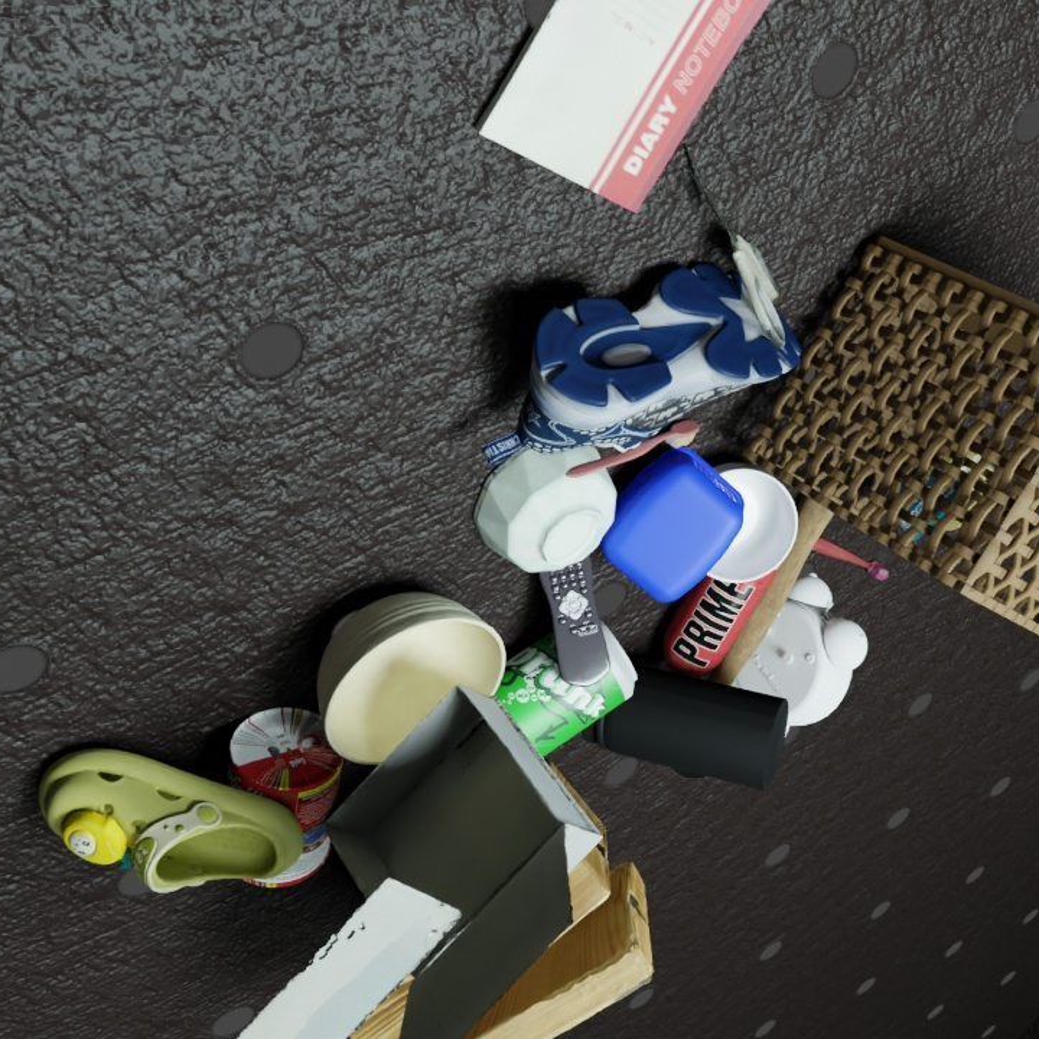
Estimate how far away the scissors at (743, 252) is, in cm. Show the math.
Opposite edges: (689, 147), (773, 342)
Physical size across the line of sight ≈ 15.7 cm
Size in the image = √((773 - 689)² + (342 - 147)²) = 212 px
Focal length ≈ 1320 px
Depth = focal length × physical size / size in the image = 1320 × 15.7 / 212 = 97.8 cm
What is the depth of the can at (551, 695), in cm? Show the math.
Opposite edges: (511, 718), (619, 643)
Physical size across the line of sight ≈ 11.6 cm
Size in the image = √((619 - 511)² + (718 - 643)²) = 131 px
Depth = focal length × physical size / size in the image = 1320 × 11.6 / 131 = 116.9 cm
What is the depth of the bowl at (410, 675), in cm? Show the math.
Opposite edges: (325, 735), (496, 630)
Physical size across the line of sight ≈ 15.7 cm
Size in the image = √((496 - 325)² + (735 - 630)²) = 201 px
Depth = focal length × physical size / size in the image = 1320 × 15.7 / 201 = 103.1 cm
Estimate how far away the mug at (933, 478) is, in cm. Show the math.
Opposite edges: (861, 488), (994, 488)
Physical size across the line of sight ≈ 13.1 cm
Size in the image = 994 - 861 = 133 px
Depth = focal length × physical size / size in the image = 1320 × 13.1 / 133 = 130.0 cm
